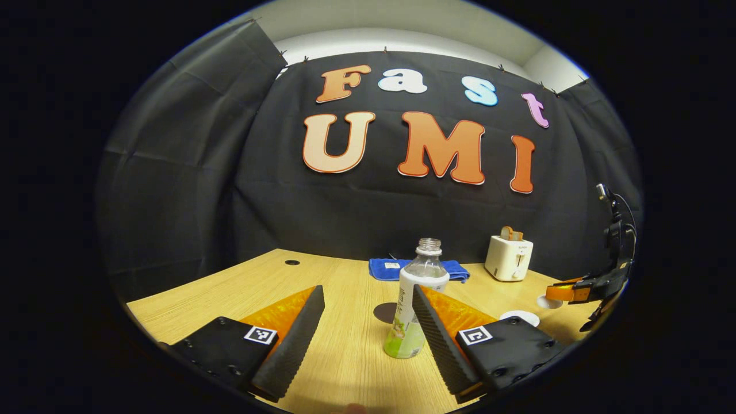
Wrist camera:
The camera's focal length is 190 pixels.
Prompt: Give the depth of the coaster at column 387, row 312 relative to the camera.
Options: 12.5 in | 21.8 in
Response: 12.5 in

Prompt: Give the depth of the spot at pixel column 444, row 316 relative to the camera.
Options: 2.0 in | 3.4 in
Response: 3.4 in

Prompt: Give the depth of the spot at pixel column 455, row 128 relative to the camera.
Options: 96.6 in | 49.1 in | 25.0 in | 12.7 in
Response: 25.0 in

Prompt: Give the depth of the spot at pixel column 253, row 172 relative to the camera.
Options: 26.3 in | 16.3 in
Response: 26.3 in

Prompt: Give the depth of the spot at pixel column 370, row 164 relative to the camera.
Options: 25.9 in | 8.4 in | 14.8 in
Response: 25.9 in

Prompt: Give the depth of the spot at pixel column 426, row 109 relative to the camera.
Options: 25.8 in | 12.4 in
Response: 25.8 in

